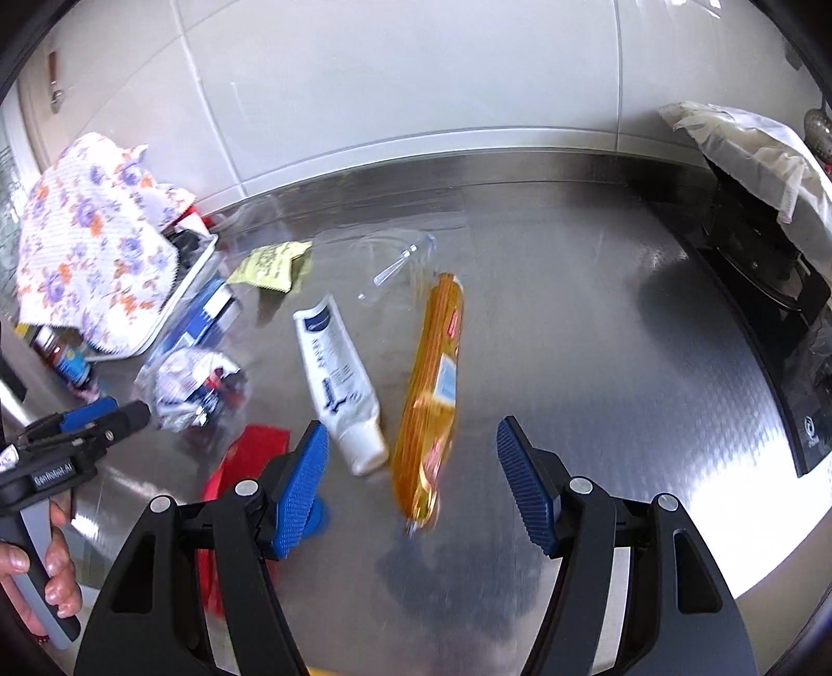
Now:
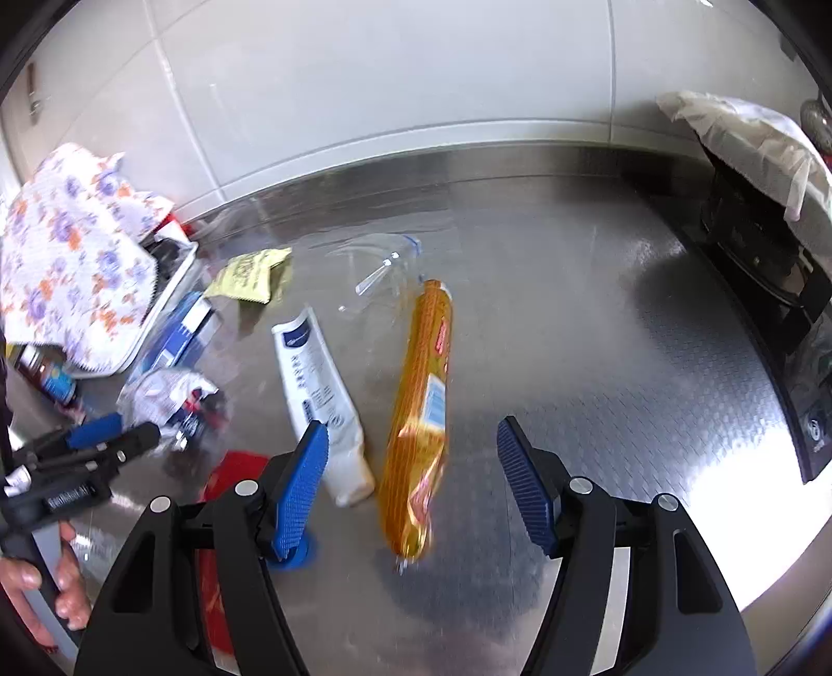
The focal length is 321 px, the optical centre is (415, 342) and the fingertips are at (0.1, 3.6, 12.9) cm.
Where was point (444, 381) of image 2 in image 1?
[455, 362]
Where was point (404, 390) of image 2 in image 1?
[419, 369]
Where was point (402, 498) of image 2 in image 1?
[415, 463]
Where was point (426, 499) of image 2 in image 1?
[437, 467]
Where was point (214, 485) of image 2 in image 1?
[232, 457]
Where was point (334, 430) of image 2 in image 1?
[352, 405]
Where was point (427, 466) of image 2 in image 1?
[439, 436]
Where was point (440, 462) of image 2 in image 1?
[450, 435]
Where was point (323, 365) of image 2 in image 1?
[343, 347]
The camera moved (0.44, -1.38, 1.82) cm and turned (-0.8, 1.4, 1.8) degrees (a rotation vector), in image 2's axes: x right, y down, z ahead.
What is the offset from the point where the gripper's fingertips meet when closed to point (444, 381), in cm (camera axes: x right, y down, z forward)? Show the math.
Match in image 1: (455, 362)
Lens distortion: small
With the camera's turn undone = (455, 362) rotated by (0.8, -1.4, -1.8) degrees = (448, 356)
Shift in y = 356 - 381 = -25 px
Pixels from centre = 356 - 342 = 14 px
Depth = (focal length · move down - pixels from centre · move ahead) / shift = (321 · (-1.38) - 14 · 1.82) / (-25) = (-442.98 - 25.48) / (-25) = -468.46 / (-25) = 18.7 cm
Right of the camera = (x - centre x) · depth / focal length = (444 - 415) · 18.7 / 321 = 1.7 cm
Down from the camera = (y - centre y) · depth / focal length = (381 - 342) · 18.7 / 321 = 2.3 cm
From the fingertips = (right, down, depth) - fingertips = (1.7, 2.3, 18.7) - (0.1, 3.6, 12.9) = (1.6, -1.3, 5.8) cm
Is that point where the fingertips would close? no
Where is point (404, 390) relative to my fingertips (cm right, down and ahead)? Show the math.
Match in image 1: (419, 369)
Lens distortion: small
With the camera's turn undone = (419, 369) rotated by (0.8, -1.4, -1.8) degrees = (412, 364)
Shift in y = 364 - 390 = -26 px
Pixels from centre = 364 - 342 = 22 px
Depth = (focal length · move down - pixels from centre · move ahead) / shift = (321 · (-1.38) - 22 · 1.82) / (-26) = (-442.98 - 40.04) / (-26) = -483.02 / (-26) = 18.6 cm
Right of the camera = (x - centre x) · depth / focal length = (404 - 415) · 18.6 / 321 = -0.6 cm
Down from the camera = (y - centre y) · depth / focal length = (390 - 342) · 18.6 / 321 = 2.8 cm
From the fingertips = (right, down, depth) - fingertips = (-0.6, 2.8, 18.6) - (0.1, 3.6, 12.9) = (-0.7, -0.8, 5.7) cm
Is that point where the fingertips would close? no
